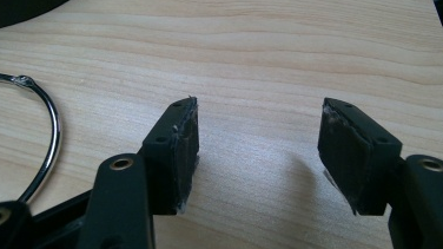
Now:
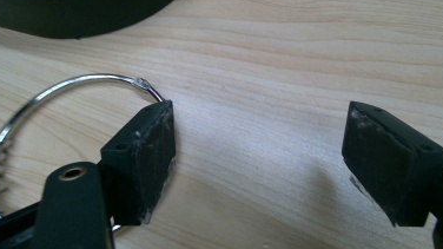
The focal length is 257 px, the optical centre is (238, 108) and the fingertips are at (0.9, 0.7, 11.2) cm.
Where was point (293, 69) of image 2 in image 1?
[196, 60]
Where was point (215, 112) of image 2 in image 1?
[109, 107]
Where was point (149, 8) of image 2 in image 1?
[46, 4]
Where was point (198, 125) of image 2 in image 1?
[89, 122]
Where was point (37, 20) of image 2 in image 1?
out of view
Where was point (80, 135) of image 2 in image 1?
out of view
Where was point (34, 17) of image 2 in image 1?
out of view
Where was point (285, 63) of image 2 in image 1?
[189, 55]
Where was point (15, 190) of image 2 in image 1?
out of view
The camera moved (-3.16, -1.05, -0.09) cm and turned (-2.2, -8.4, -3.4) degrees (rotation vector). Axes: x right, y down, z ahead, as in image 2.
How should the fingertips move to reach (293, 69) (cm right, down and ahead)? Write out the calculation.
In image 1: (196, 60)
Lens distortion: small
With the camera's turn undone = (196, 60) rotated by (2.2, 8.4, 3.4) degrees = (237, 49)
Parallax in x = 237 − 293 = -56 px
Pixels from centre = 237 − 238 = -1 px
Depth = (focal length × move right − pixels from centre × move ahead) ÷ parallax = (257 × (-3.16) − (-1) × (-0.09)) ÷ (-56) = (-812.12 − 0.09) ÷ (-56) = -812.21 ÷ (-56) = 14.5 cm
Right of the camera = (x − centre x) × depth ÷ focal length = (293 − 238) × 14.5 ÷ 257 = 3.1 cm
Down from the camera = (y − centre y) × depth ÷ focal length = (69 − 108) × 14.5 ÷ 257 = -2.2 cm
Offset = (right, down, depth) − fingertips = (3.1, -2.2, 14.5) − (0.9, 0.7, 11.2) = (2.2, -2.9, 3.3) cm
Would the fingertips close on that exact spot? no
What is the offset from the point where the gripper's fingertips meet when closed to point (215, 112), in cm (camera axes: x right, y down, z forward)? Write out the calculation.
In image 1: (109, 107)
Lens distortion: small
With the camera's turn undone = (109, 107) rotated by (2.2, 8.4, 3.4) degrees = (154, 91)
Parallax in x = 154 − 215 = -61 px
Pixels from centre = 154 − 238 = -84 px
Depth = (focal length × move right − pixels from centre × move ahead) ÷ parallax = (257 × (-3.16) − (-84) × (-0.09)) ÷ (-61) = (-812.12 − 7.56) ÷ (-61) = -819.68 ÷ (-61) = 13.4 cm
Right of the camera = (x − centre x) × depth ÷ focal length = (215 − 238) × 13.4 ÷ 257 = -1.2 cm
Down from the camera = (y − centre y) × depth ÷ focal length = (112 − 108) × 13.4 ÷ 257 = 0.2 cm
Offset = (right, down, depth) − fingertips = (-1.2, 0.2, 13.4) − (0.9, 0.7, 11.2) = (-2.1, -0.5, 2.2) cm
Would the fingertips close on that exact spot? no
